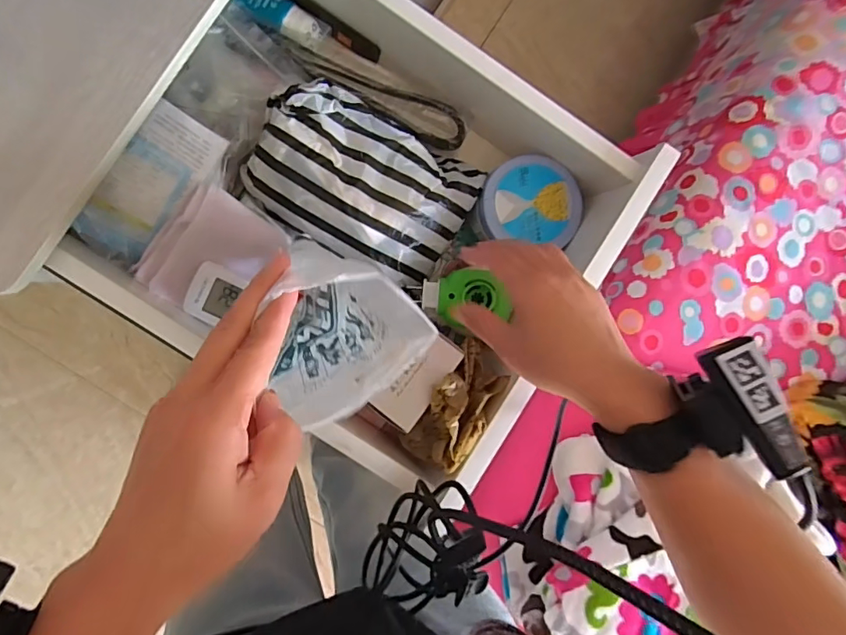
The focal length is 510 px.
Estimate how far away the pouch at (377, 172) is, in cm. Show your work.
Edge pixels: (265, 113), (459, 231)
True size ≈ 20.2 cm
Size in the image = √((459 − 265)² + (231 − 113)²) = 227 px
Depth = focal length × true size ÷ size in the image = 510 × 20.2 ÷ 227 = 45.4 cm
